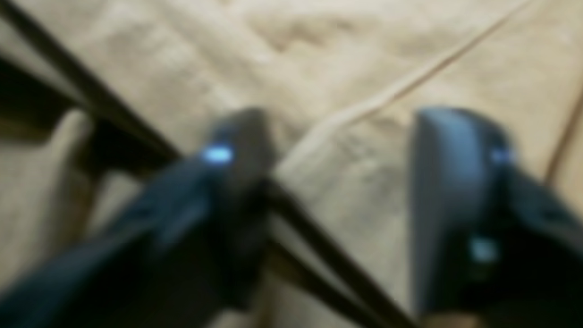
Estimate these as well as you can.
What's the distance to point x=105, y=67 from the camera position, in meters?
0.124 m
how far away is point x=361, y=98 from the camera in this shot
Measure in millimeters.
139 mm
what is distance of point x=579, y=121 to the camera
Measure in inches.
5.4 in
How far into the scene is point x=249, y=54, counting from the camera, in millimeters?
133 mm
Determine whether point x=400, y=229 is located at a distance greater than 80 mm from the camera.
yes
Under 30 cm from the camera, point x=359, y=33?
yes
